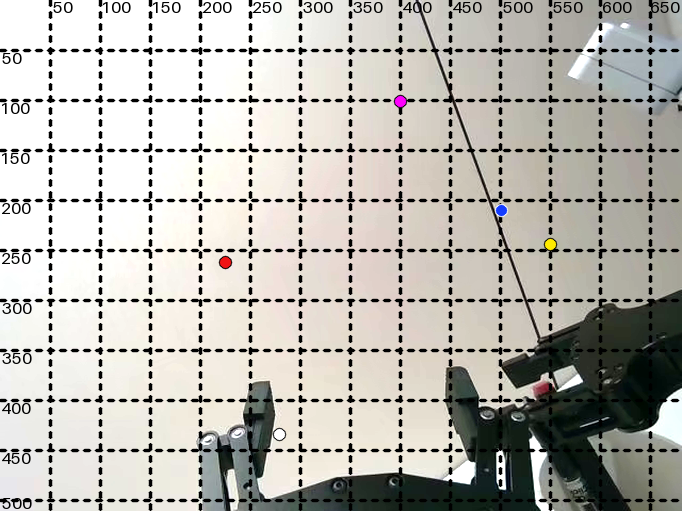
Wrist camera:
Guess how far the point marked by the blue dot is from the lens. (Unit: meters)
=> I'd estimate 0.492 m.
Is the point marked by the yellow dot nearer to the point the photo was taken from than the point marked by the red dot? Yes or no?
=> no
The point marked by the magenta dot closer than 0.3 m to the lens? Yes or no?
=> no
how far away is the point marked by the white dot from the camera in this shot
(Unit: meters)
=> Somewhere near 0.387 m.
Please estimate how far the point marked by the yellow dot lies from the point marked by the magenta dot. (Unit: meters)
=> Roughly 0.259 m.
